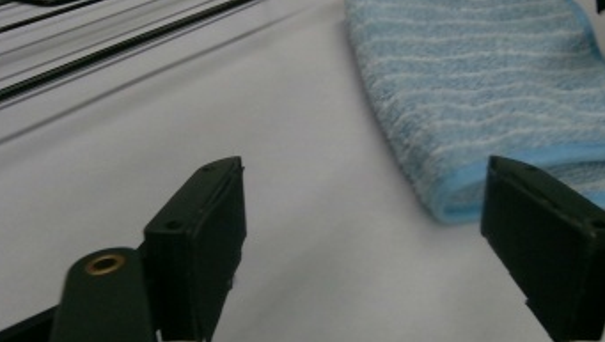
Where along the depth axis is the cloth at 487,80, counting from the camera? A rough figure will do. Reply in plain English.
Looks like 19 centimeters.
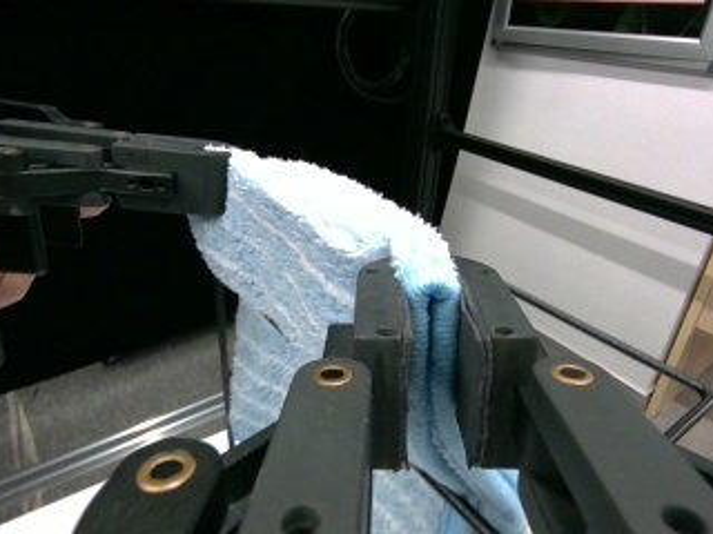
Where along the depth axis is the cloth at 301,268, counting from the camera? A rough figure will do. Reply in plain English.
Looks like 16 centimeters.
